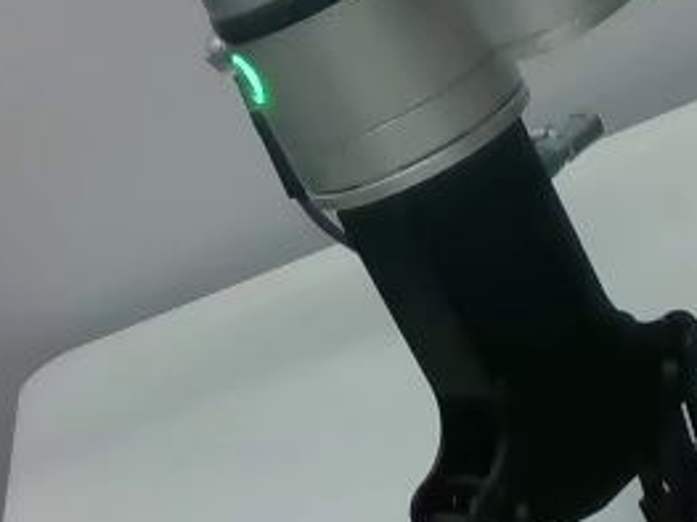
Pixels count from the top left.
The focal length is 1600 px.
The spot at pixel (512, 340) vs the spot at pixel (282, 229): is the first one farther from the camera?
no

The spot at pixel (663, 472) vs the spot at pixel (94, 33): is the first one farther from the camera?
no

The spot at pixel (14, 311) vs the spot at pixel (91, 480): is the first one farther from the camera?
yes

